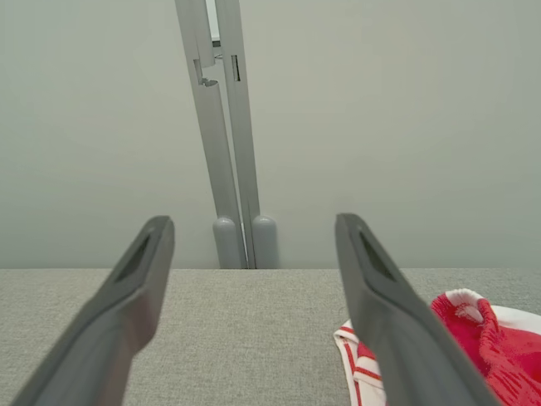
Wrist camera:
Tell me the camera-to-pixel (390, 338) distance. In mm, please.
approximately 76 millimeters
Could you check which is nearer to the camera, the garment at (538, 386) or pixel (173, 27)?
the garment at (538, 386)
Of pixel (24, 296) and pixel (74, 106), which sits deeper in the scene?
pixel (74, 106)
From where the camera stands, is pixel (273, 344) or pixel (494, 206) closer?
pixel (273, 344)
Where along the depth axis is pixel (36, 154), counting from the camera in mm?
approximately 625 millimeters
